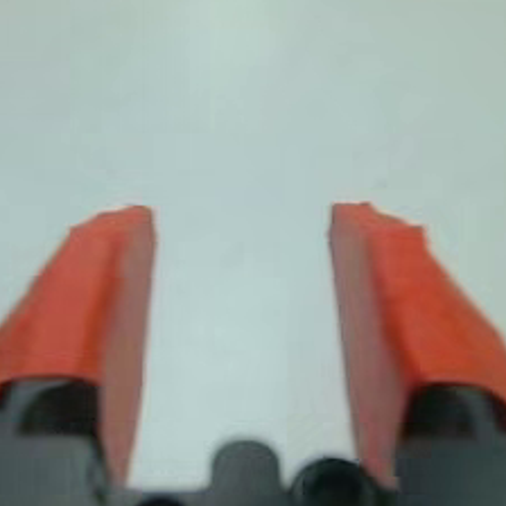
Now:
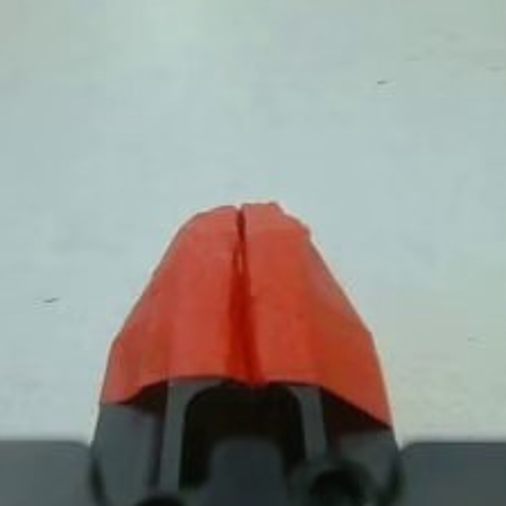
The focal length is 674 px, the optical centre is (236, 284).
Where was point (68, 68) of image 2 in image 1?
[109, 102]
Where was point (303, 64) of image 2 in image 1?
[325, 141]
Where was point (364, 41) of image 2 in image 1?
[385, 129]
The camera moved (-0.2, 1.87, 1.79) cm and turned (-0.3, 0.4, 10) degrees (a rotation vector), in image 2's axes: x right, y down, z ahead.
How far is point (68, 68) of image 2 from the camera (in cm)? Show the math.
Same point in image 1: (109, 102)
Lens distortion: small
Without the rotation = (109, 102) rotated by (0.3, -0.4, -10) degrees = (74, 123)
Disparity in y = 123 - 68 = 55 px
Pixels from centre = 123 - 284 = -161 px
Depth = (focal length * move down - pixels from centre * move ahead) / disparity = (674 * 1.87 - (-161) * 1.79) / 55 = (1260.38 - (-288.19)) / 55 = 1548.57 / 55 = 28.2 cm
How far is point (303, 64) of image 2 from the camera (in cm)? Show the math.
Same point in image 1: (325, 141)
Lens distortion: small
Without the rotation = (325, 141) rotated by (0.3, -0.4, -10) degrees = (294, 125)
Disparity in y = 125 - 64 = 61 px
Pixels from centre = 125 - 284 = -159 px
Depth = (focal length * move down - pixels from centre * move ahead) / disparity = (674 * 1.87 - (-159) * 1.79) / 61 = (1260.38 - (-284.61)) / 61 = 1544.99 / 61 = 25.3 cm
